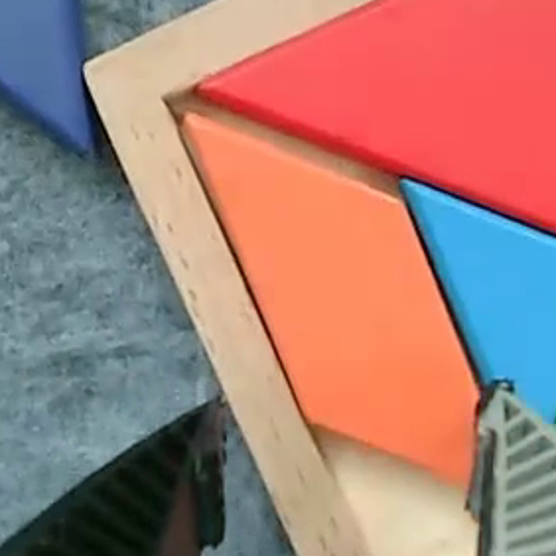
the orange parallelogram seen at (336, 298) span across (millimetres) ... 25
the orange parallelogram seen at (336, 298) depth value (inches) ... 5.1
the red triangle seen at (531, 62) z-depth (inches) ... 4.9
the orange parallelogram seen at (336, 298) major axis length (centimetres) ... 5.3
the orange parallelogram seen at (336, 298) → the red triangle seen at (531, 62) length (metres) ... 0.043
